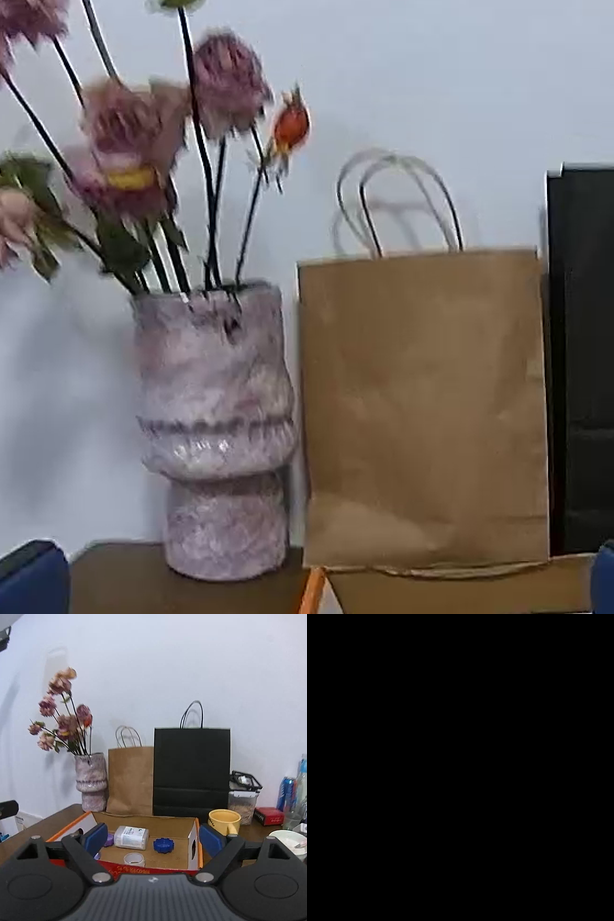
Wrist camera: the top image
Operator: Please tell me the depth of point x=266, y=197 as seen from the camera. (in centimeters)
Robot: about 73.9 cm
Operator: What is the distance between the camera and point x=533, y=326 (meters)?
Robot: about 0.639 m
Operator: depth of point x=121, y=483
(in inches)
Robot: about 31.1 in
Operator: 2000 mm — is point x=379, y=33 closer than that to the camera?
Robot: yep
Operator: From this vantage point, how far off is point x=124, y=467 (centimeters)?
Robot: about 78.7 cm
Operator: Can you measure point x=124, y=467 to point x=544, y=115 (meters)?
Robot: about 0.517 m
